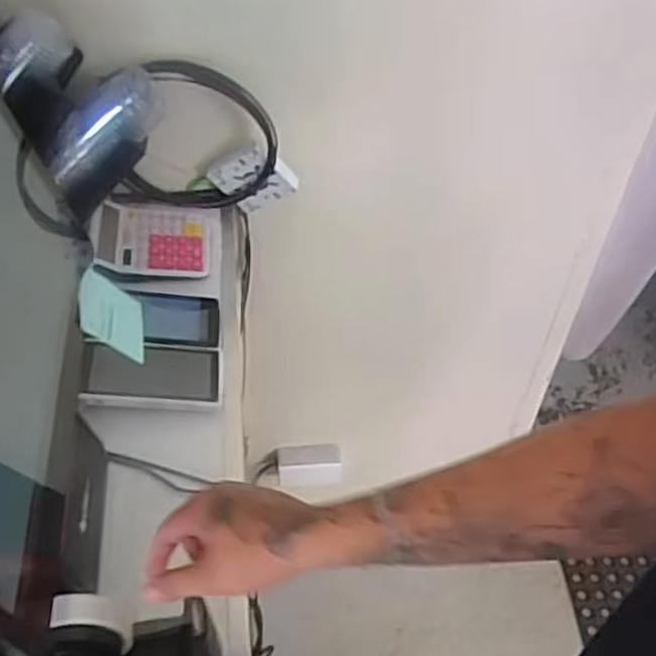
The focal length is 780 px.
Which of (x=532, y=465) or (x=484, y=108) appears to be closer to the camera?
(x=532, y=465)

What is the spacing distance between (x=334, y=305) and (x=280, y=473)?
1.222 ft

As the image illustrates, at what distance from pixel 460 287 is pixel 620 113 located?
0.365 metres

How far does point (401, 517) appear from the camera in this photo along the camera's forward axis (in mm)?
479

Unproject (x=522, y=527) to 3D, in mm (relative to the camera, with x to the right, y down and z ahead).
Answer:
(114, 118, 467)

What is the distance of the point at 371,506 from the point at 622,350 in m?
1.710

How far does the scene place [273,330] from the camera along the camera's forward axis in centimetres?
136.1

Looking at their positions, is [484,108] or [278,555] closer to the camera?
[278,555]

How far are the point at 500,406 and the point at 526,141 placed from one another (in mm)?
562

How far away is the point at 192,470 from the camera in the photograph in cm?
82.0

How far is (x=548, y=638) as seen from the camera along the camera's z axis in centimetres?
146.2

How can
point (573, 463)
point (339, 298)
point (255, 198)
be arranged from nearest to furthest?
point (573, 463) < point (255, 198) < point (339, 298)

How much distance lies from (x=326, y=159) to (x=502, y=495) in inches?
28.78

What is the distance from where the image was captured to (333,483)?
1.528 m

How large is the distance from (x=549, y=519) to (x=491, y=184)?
792 mm

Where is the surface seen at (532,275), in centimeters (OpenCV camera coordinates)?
(33.7, -8.6, 131.3)

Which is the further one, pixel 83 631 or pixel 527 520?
pixel 83 631

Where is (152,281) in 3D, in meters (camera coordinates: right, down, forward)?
(-0.209, -0.054, 0.906)

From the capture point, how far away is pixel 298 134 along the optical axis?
1.069 m

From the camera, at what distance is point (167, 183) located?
40.56 inches

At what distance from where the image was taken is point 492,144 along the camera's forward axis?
1.118m

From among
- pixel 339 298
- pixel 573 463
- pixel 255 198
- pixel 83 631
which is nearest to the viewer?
pixel 573 463

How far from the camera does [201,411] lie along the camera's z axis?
79.5 cm
